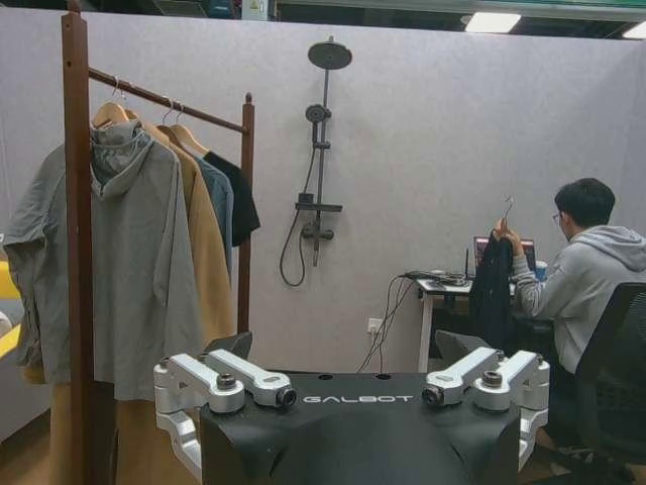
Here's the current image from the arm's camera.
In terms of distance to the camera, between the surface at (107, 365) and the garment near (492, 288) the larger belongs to the garment near (492, 288).
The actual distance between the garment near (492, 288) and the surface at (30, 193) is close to 1.58m.
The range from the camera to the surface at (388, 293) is 2.51m.
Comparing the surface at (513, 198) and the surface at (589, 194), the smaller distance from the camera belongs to the surface at (589, 194).
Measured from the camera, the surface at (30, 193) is 1.00m away.
